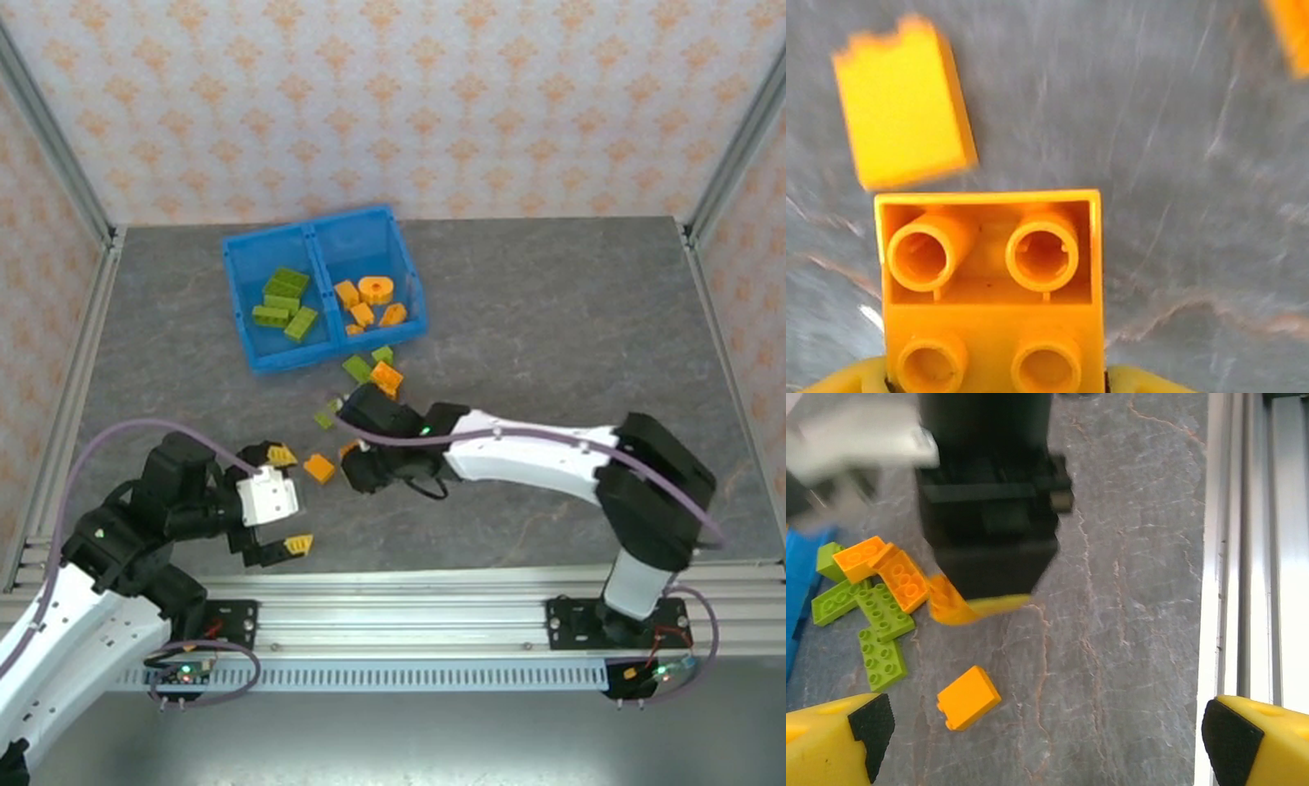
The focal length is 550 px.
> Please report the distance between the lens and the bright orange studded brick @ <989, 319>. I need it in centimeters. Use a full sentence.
The bright orange studded brick @ <989, 319> is at a depth of 7.4 centimetres.
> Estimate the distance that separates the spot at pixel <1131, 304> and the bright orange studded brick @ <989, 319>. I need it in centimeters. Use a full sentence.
In the real scene, the spot at pixel <1131, 304> and the bright orange studded brick @ <989, 319> are separated by 8.9 centimetres, point to point.
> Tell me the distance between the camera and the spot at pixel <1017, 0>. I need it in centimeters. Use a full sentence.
Judging by eye, the spot at pixel <1017, 0> is 16.1 centimetres from the camera.
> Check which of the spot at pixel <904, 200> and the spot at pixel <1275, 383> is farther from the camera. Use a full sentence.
Given the spot at pixel <904, 200> and the spot at pixel <1275, 383>, the farther one from the lens is the spot at pixel <1275, 383>.
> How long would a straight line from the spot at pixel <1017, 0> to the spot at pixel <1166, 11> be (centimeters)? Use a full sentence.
The actual distance between the spot at pixel <1017, 0> and the spot at pixel <1166, 11> is close to 4.3 centimetres.
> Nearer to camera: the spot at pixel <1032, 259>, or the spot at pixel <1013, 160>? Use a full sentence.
Checking the spot at pixel <1032, 259> against the spot at pixel <1013, 160>, the one with less depth is the spot at pixel <1032, 259>.
